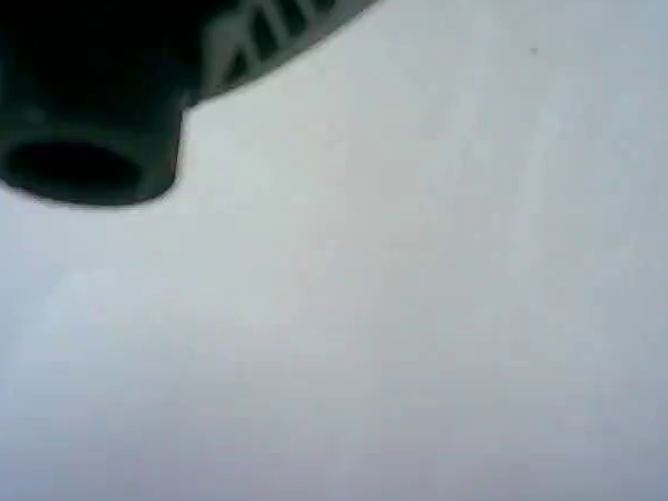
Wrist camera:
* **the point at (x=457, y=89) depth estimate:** 19 centimetres
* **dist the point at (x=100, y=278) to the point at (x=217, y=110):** 8 centimetres
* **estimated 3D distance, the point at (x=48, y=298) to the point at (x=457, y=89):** 18 centimetres
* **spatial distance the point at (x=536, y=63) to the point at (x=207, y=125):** 12 centimetres
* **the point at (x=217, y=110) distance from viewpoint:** 20 centimetres
